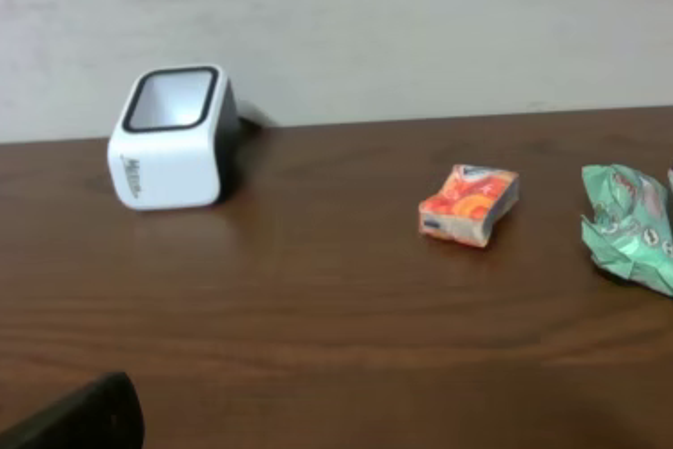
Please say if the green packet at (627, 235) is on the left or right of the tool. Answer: right
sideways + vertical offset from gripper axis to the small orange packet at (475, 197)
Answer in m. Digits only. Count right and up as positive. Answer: +0.036, -0.094
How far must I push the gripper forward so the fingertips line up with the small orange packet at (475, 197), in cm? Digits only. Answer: 30.4
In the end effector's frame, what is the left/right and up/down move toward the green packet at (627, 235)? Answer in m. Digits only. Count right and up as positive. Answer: +0.124, -0.092
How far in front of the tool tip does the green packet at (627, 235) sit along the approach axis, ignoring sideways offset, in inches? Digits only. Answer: 9.6
